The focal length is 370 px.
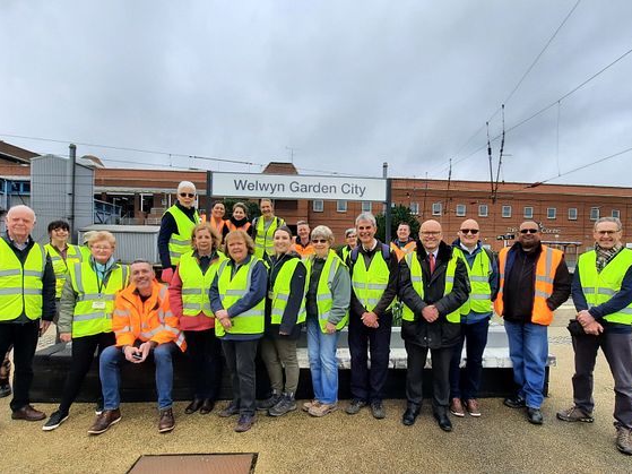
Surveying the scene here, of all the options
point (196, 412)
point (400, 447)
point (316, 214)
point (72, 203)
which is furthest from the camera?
point (316, 214)

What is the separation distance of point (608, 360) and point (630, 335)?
298 millimetres

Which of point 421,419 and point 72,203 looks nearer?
point 421,419

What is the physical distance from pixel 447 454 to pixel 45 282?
4.05m

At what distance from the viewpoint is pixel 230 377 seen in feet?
13.5

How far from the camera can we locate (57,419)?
142 inches

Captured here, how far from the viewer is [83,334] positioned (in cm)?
361

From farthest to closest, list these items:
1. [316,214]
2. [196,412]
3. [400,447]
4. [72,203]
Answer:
[316,214] > [72,203] > [196,412] > [400,447]

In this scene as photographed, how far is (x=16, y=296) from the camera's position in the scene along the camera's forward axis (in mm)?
3482

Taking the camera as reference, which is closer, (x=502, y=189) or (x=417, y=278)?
(x=417, y=278)

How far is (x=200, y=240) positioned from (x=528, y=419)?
377 centimetres

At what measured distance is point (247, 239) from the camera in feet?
12.1

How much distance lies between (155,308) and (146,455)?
1.25m

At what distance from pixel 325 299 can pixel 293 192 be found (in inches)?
150

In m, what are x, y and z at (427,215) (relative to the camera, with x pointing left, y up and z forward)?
(-13.64, 2.60, 44.63)

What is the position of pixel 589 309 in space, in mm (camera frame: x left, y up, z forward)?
(-2584, -684, 3412)

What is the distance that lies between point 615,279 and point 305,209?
3835 centimetres

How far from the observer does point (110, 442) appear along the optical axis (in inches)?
131

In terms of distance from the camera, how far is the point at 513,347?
397 cm

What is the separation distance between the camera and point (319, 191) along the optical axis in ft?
23.4

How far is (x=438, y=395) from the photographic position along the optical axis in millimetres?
3618

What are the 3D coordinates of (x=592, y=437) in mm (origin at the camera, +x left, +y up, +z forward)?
(-2572, -1857, 3354)

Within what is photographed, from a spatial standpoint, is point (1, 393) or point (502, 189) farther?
point (502, 189)
